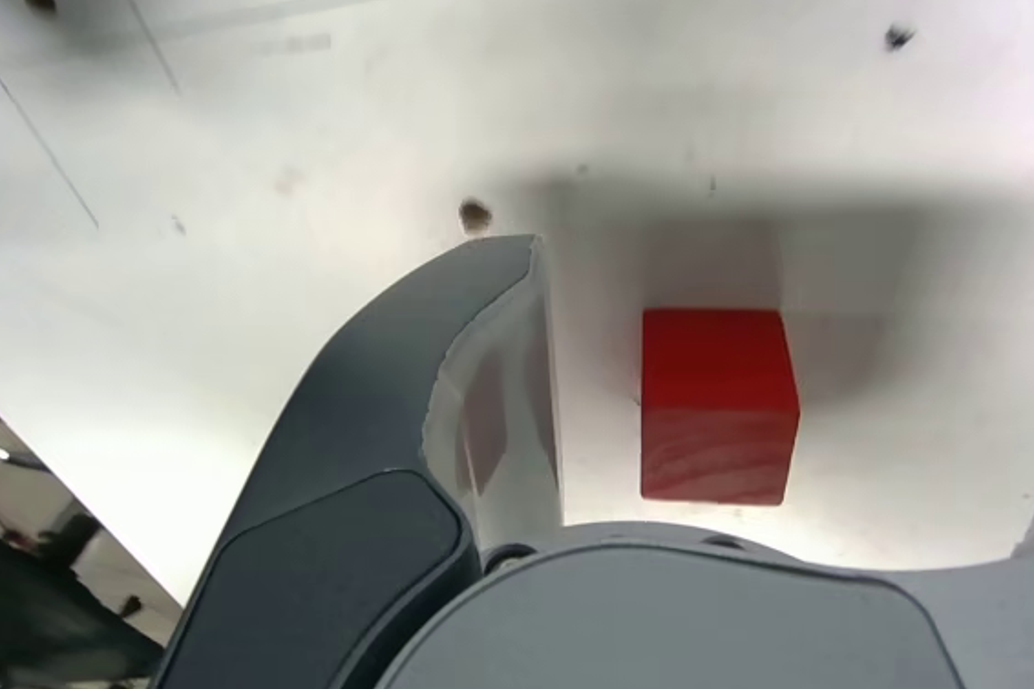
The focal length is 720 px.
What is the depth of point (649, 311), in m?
0.211
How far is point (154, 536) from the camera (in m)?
0.335
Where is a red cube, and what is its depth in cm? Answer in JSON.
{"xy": [718, 397], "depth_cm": 18.1}
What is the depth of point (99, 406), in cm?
27.6
